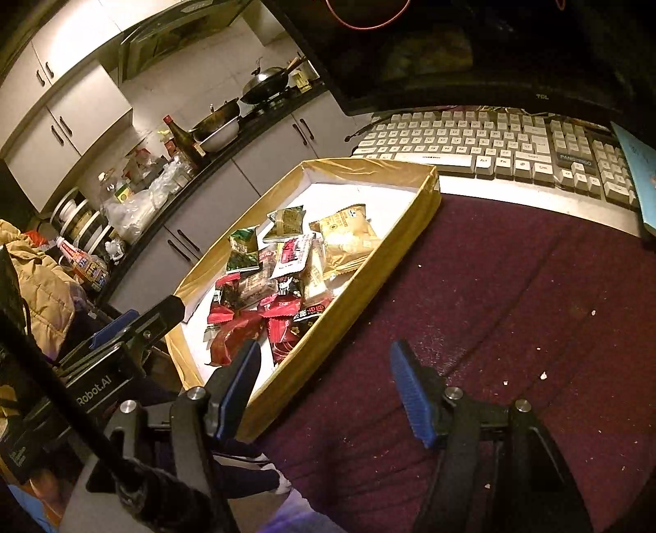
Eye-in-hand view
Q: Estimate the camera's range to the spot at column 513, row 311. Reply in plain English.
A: That's 5.8 in.
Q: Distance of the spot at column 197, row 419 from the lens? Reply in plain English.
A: Estimated at 2.5 in.
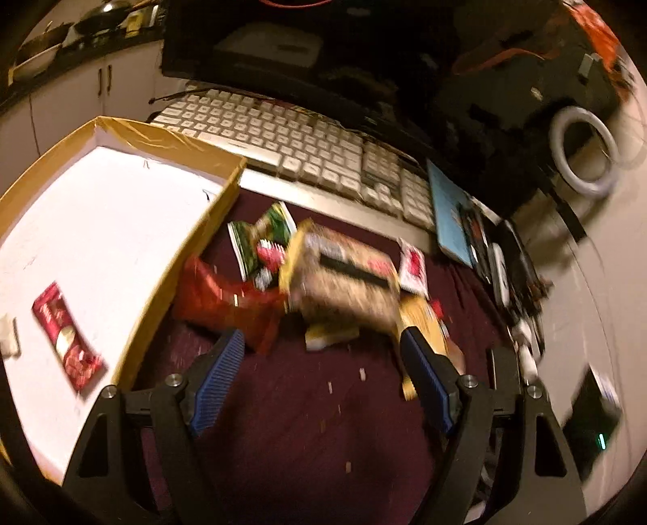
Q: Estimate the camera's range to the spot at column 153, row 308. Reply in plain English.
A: That's 4.6 in.
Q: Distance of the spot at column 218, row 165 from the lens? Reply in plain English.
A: Estimated at 8.6 in.
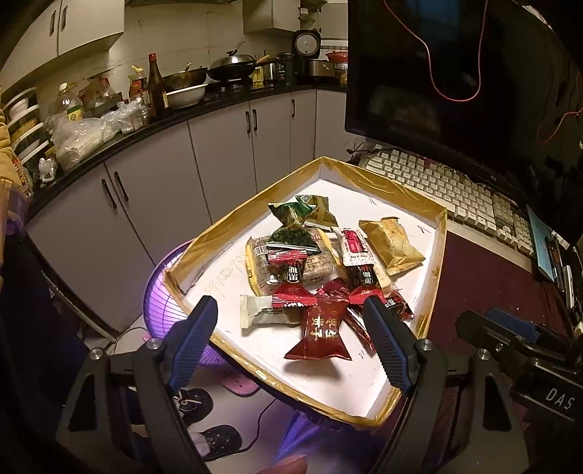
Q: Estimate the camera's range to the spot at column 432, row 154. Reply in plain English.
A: That's 15.0 in.
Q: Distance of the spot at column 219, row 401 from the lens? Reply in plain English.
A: Estimated at 26.7 in.
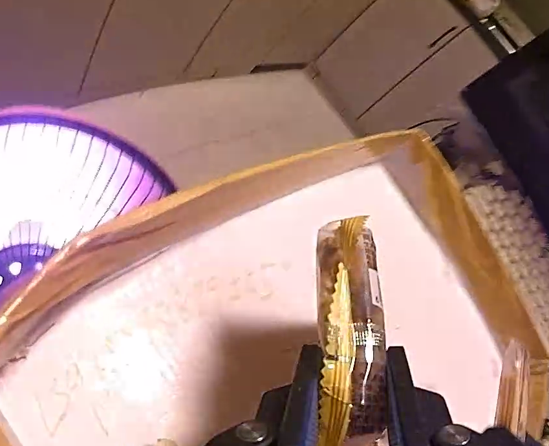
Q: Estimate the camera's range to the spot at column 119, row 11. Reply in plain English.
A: That's 31.0 in.
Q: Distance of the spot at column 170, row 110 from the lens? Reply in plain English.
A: Estimated at 47.1 in.
